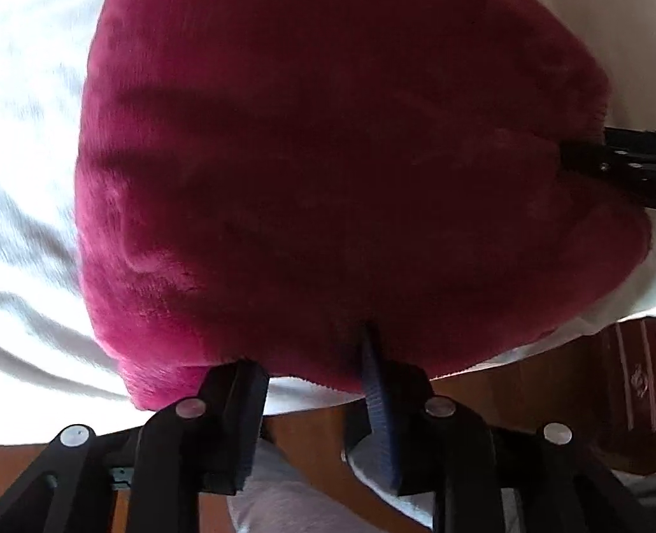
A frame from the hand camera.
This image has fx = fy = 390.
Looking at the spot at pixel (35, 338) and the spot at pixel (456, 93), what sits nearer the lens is the spot at pixel (456, 93).
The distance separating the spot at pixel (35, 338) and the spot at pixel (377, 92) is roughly 23.4 cm.
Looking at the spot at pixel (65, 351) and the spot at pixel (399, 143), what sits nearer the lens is the spot at pixel (399, 143).
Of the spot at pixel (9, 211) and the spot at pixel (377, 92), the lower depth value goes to the spot at pixel (377, 92).
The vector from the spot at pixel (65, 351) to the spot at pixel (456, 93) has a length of 25.6 cm.
